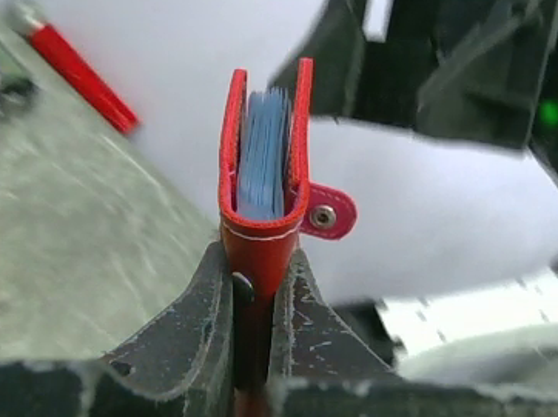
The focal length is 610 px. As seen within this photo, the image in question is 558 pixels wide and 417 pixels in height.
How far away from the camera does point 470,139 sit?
269 millimetres

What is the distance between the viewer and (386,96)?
32.7cm

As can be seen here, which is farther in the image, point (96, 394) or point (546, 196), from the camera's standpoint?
point (546, 196)

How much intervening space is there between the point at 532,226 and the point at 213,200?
1.387 ft

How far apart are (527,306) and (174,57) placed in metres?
0.529

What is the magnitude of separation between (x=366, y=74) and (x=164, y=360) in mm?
278

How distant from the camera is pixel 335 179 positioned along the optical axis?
803 millimetres

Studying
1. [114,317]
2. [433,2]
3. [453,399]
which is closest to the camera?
[453,399]

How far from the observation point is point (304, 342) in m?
0.088

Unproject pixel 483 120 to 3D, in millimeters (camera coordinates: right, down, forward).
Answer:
(94, -40, 274)

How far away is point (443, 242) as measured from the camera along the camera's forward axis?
2.633ft

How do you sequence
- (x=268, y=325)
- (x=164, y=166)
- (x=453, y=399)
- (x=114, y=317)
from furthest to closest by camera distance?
(x=164, y=166)
(x=114, y=317)
(x=268, y=325)
(x=453, y=399)

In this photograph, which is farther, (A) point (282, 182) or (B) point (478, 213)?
(B) point (478, 213)

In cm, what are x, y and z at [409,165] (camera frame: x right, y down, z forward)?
(16.9, -5.6, 77.9)

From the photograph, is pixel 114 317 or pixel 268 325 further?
pixel 114 317

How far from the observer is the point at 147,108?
82.6cm

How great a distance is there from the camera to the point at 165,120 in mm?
826

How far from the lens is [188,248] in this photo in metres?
0.719

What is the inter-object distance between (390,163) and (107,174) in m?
0.355

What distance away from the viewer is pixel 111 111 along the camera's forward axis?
0.803 meters

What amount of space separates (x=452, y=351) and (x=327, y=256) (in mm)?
329

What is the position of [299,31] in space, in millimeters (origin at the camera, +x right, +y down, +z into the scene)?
(26, -224, 755)

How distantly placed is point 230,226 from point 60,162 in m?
0.586
